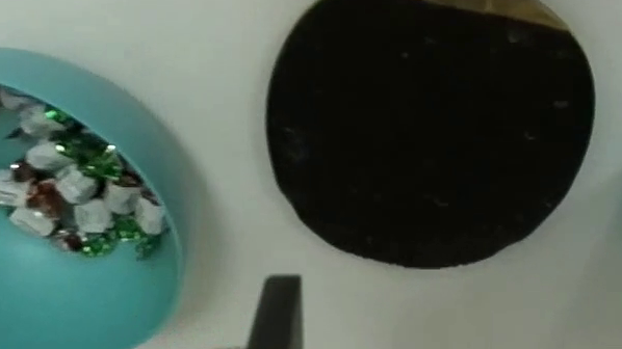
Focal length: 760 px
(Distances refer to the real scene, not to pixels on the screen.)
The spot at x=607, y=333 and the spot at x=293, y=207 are 0.194 m apart.
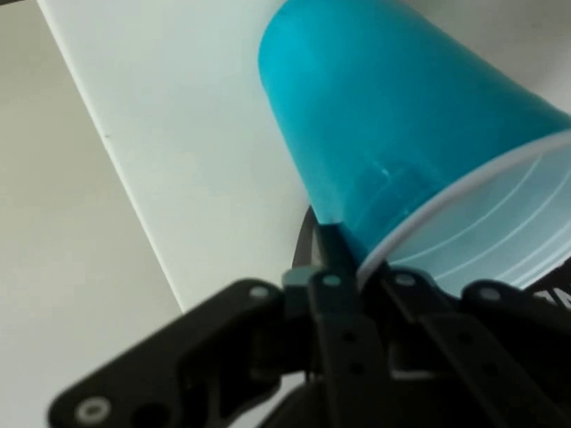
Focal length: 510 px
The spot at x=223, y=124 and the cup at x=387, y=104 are 0.112 m apart.
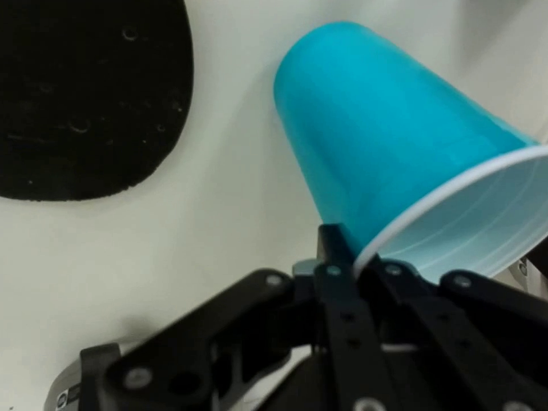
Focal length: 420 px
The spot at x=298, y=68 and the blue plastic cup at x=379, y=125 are 0.063 m apart.
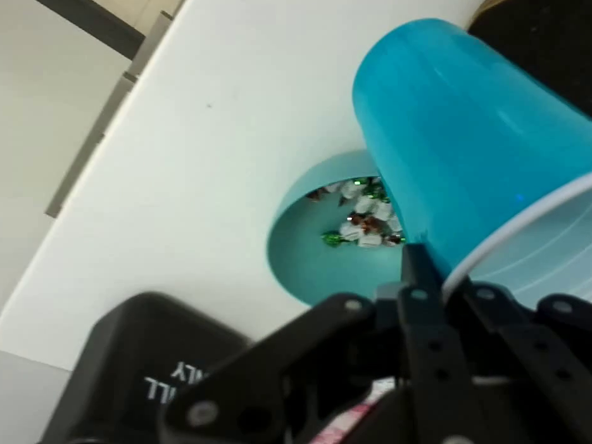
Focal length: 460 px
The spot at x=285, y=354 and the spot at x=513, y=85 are 0.120 m apart.
